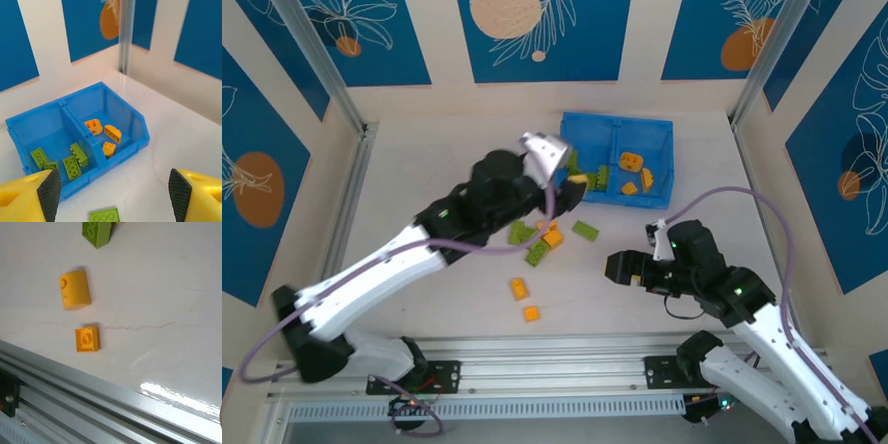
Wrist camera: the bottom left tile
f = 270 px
Q: Is the larger orange brick @ (75,289) less than 5 inches away from the gripper tips or not? (yes/no)
A: No
Q: Give the lateral move that would center the gripper on the small orange brick @ (87,338). [inches]
A: Left 0.7 inches
Q: What's the forward offset of the small orange brick @ (87,338) from the fingertips along the tool axis? [inches]
A: About 8.9 inches
Q: Along the approach direction, how far must the gripper still advance to reach the rail @ (119,395)? [inches]
A: About 6.9 inches
